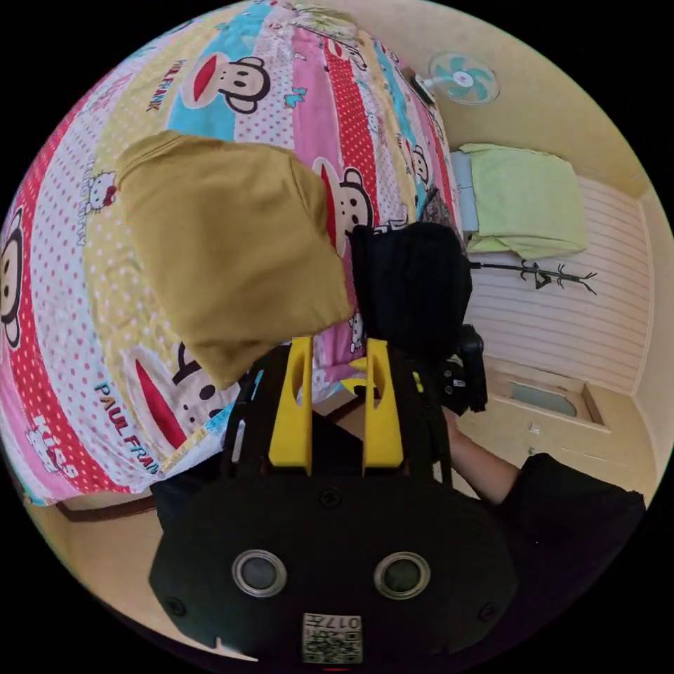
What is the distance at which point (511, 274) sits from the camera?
152.3 cm

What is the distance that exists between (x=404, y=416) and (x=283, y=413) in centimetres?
5.0

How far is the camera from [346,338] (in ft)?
1.263

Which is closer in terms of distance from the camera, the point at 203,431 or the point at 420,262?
the point at 203,431

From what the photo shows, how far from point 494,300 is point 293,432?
2.448m

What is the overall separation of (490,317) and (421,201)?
1.955 metres

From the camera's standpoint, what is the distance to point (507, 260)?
147.7 cm

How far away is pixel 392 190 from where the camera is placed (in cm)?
42.1

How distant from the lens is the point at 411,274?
1.064 ft

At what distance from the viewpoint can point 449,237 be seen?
0.921 ft

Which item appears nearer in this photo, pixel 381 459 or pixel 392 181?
pixel 381 459

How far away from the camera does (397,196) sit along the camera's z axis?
0.440 m

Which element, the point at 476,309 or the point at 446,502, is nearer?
the point at 446,502

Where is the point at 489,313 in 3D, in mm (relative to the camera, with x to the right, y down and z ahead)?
(1673, -338, 1852)

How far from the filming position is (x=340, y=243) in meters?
0.348

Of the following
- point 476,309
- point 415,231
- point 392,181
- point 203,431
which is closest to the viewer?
point 203,431

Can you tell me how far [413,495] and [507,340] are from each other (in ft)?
8.398

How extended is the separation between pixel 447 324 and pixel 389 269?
0.150 metres

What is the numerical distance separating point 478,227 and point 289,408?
210.0 centimetres

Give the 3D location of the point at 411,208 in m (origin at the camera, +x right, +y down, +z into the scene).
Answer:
(0.213, -0.407, 0.496)

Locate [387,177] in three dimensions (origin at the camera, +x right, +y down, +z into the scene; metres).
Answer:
(0.124, -0.435, 0.401)

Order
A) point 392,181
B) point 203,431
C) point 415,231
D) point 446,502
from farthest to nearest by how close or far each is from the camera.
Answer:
point 392,181 > point 415,231 > point 203,431 > point 446,502

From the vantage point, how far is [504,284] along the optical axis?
1.612m
